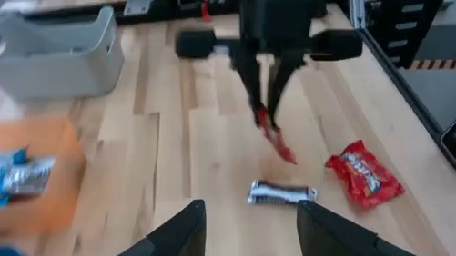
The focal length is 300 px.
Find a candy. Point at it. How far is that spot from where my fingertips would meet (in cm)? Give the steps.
Where the fingertips would meet: at (252, 212), depth ≈ 11.0 cm
Candy: at (373, 186), depth ≈ 33.1 cm
Forward = object depth − fingertip depth = 33.1 − 11.0 = 22.1 cm
Right of the fingertips ≈ 15.7 cm
Down from the fingertips ≈ 1.0 cm
Distance = √(forward² + right² + down²) = √(22.1² + 15.7² + 1.0²) = 27.1 cm
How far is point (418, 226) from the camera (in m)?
0.309
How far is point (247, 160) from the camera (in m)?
0.378
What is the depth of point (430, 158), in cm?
36.0
